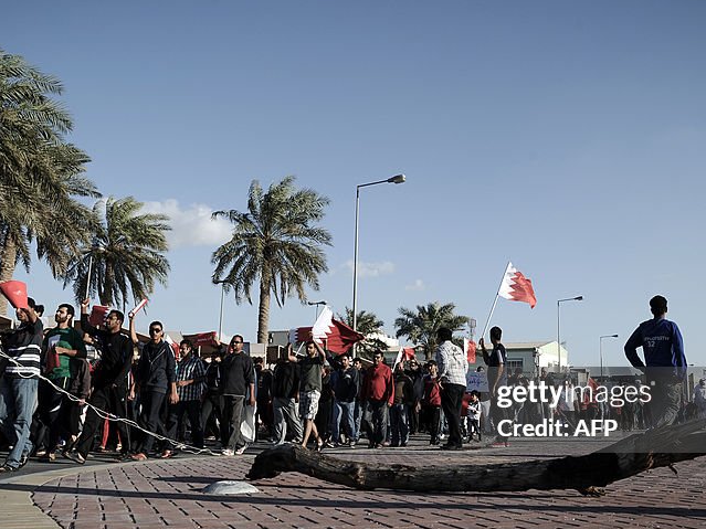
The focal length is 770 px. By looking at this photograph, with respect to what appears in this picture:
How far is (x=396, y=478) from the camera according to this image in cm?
515

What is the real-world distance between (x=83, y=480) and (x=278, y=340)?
71162mm

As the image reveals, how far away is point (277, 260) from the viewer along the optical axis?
1314 inches

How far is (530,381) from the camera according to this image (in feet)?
50.4

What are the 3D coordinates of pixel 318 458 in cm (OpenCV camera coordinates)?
(-24, 135, 527)

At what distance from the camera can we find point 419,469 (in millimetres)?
5139

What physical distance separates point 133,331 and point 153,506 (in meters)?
5.37

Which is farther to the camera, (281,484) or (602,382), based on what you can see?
(602,382)

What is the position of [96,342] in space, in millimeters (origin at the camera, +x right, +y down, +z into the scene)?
(-3672, 1131, 11033)

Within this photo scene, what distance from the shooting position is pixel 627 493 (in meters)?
5.42

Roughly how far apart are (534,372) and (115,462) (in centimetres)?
927

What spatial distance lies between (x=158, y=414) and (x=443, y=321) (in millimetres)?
49587

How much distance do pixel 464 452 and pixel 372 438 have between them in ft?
9.03

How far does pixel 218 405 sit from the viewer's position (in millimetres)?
11185

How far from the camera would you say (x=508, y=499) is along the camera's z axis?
512 centimetres

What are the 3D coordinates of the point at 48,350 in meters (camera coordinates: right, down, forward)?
(-3.84, 1.09, 9.71)

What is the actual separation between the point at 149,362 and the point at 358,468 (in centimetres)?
577

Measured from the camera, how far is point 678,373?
900cm

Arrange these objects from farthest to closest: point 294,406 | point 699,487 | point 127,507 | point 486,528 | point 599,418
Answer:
point 599,418 → point 294,406 → point 699,487 → point 127,507 → point 486,528

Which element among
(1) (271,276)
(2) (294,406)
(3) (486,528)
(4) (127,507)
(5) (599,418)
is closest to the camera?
(3) (486,528)

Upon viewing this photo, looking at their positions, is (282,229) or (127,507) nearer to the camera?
(127,507)

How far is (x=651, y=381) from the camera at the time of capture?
9.31 meters

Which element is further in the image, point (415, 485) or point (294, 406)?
point (294, 406)
